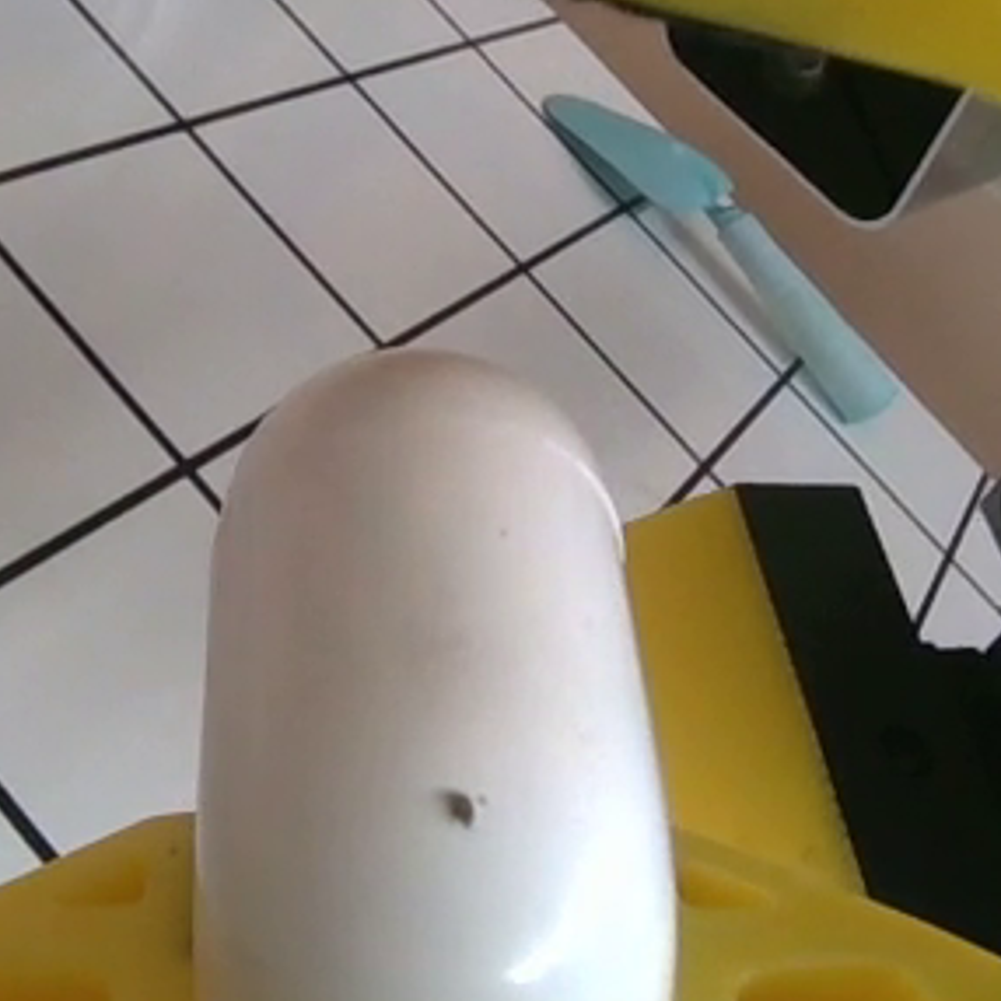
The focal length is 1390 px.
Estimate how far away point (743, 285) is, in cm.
61.8
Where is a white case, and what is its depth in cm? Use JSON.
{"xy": [407, 733], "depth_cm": 5.6}
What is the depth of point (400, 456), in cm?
6.6
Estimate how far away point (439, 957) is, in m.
0.052
